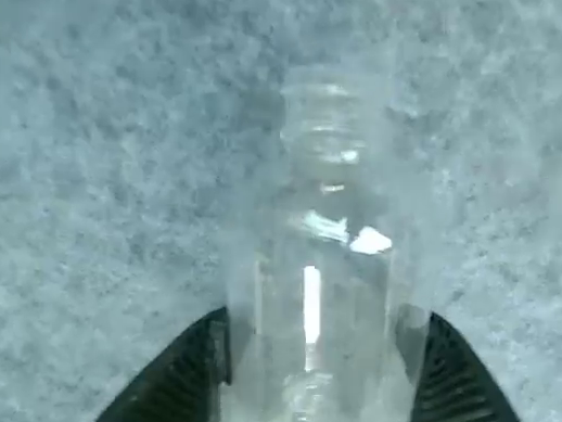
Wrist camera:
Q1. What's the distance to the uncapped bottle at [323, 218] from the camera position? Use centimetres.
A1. 10.8

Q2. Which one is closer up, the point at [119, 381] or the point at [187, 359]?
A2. point at [187, 359]

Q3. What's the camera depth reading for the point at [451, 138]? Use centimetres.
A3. 10.5

